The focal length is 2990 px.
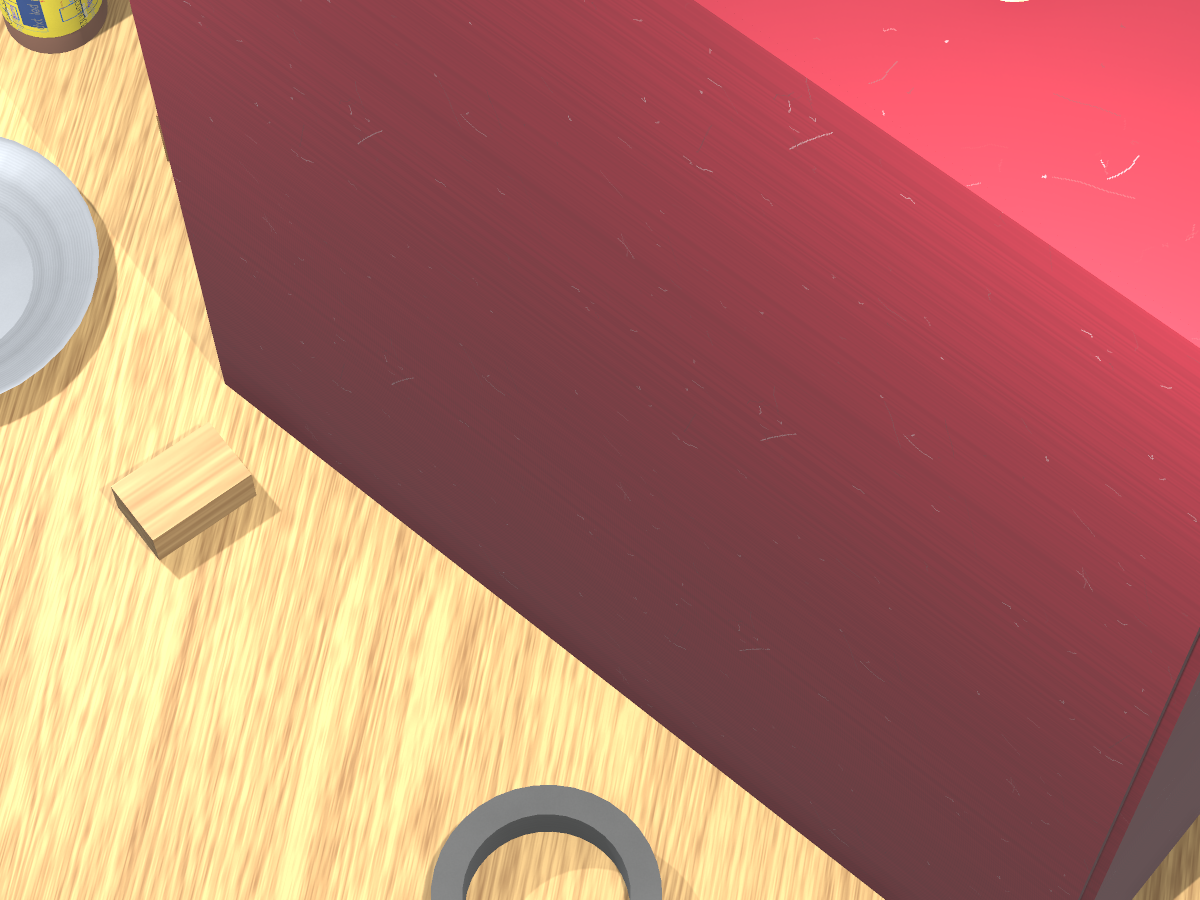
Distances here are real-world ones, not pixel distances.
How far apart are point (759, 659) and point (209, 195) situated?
0.313m

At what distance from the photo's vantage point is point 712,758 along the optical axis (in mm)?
1393

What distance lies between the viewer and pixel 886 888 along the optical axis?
53.45 inches

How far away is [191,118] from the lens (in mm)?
1247

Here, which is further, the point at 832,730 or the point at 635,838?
the point at 635,838

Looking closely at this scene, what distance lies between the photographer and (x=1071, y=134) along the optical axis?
86.1 cm

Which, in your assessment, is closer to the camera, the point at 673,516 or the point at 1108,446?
the point at 1108,446

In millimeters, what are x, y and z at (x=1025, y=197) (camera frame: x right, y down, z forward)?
(121, -72, 851)

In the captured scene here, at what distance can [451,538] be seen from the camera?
1.422m

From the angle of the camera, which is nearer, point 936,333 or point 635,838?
point 936,333

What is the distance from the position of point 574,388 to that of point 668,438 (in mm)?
50

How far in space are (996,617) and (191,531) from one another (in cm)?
51.7

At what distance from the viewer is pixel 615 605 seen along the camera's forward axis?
52.33 inches

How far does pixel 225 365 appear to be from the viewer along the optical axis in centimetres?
146.8

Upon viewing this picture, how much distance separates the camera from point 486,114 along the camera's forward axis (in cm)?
104.2

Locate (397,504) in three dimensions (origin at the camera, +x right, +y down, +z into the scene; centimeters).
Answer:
(-9.8, 2.6, 144.1)

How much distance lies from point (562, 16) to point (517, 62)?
50mm
